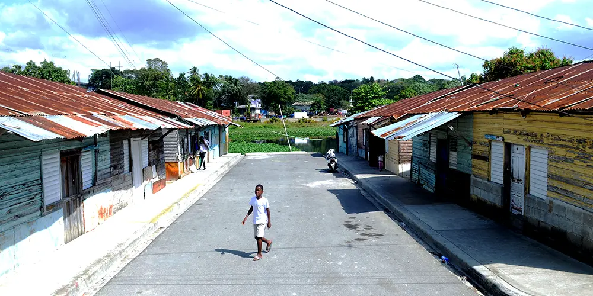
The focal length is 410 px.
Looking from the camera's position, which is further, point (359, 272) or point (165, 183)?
point (165, 183)

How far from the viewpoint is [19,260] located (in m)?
6.88

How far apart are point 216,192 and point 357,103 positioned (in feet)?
117

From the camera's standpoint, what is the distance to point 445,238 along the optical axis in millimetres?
8562

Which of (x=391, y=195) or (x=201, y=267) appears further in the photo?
(x=391, y=195)

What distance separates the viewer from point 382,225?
10.3 m

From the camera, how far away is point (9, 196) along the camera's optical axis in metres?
6.79

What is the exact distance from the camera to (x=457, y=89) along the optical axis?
19.4 meters

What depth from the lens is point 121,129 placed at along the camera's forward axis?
923 centimetres

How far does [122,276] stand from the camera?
6938 mm

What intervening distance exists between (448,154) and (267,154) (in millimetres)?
22599

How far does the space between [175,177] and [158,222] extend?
8.23 metres

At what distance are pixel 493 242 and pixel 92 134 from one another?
7900 millimetres

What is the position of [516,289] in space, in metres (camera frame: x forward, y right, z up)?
(5.79, 3.12, -2.01)

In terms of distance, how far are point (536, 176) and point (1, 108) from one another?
998 cm

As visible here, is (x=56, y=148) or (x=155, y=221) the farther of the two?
(x=155, y=221)

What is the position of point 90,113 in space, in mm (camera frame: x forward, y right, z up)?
(10023, -5049, 850)

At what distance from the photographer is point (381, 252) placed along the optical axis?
809 centimetres

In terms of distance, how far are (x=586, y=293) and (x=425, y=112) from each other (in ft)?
27.7

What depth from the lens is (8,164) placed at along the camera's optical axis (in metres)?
6.80

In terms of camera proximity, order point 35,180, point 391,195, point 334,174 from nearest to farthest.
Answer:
1. point 35,180
2. point 391,195
3. point 334,174

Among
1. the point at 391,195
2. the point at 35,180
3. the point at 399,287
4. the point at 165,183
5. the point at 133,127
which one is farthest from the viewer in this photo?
the point at 165,183

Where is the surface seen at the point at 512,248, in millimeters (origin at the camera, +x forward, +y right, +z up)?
(7695, 4066, -1902)
